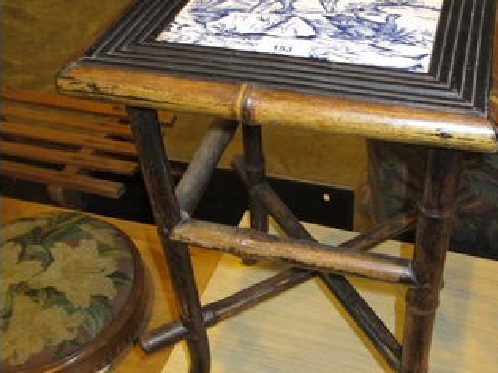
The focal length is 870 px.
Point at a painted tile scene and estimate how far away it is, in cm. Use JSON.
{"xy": [318, 5], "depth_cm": 68.5}
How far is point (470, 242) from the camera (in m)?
1.036
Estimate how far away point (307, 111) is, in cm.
58.6
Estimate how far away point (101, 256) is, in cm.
100.4
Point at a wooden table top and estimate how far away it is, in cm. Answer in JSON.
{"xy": [323, 79], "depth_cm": 60.2}
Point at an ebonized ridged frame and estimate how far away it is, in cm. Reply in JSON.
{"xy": [313, 76], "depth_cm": 60.6}
